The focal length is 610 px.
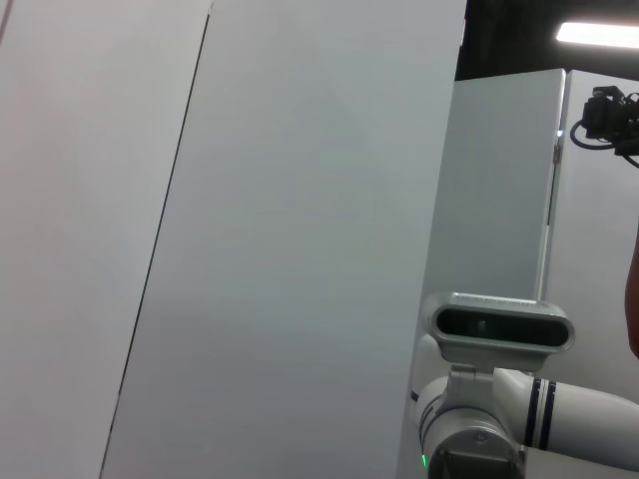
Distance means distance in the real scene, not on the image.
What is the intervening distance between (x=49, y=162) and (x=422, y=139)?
1.723ft

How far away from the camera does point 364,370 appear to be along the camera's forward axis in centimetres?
84.6

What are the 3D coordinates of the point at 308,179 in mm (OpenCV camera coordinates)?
(-7, -94, 900)

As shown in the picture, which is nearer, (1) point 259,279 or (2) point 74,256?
(2) point 74,256

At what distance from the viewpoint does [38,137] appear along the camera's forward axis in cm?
61.4

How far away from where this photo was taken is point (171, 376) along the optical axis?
0.84 metres

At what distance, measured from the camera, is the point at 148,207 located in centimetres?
84.6

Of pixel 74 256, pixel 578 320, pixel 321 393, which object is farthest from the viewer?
pixel 578 320

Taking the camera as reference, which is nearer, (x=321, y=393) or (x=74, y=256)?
(x=74, y=256)

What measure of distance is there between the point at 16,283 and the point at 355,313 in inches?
17.28

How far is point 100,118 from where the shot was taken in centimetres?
71.2

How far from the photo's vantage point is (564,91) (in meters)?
1.48

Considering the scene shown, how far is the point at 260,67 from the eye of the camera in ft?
3.07

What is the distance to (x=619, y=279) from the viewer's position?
52.43 inches

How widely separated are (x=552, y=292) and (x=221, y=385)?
2.767 ft

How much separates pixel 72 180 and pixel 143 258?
19.9 centimetres

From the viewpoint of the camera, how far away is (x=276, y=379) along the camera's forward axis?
0.84 meters

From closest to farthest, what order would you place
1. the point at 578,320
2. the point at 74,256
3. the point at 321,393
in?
the point at 74,256 < the point at 321,393 < the point at 578,320

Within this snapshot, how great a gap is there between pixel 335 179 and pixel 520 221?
69.0cm

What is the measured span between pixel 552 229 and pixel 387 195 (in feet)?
2.15

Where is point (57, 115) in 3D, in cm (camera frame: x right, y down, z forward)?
(-26.6, -13.3, 63.9)

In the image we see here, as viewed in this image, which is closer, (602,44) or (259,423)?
(259,423)

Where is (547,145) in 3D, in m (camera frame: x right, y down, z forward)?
(0.554, -0.230, 1.448)
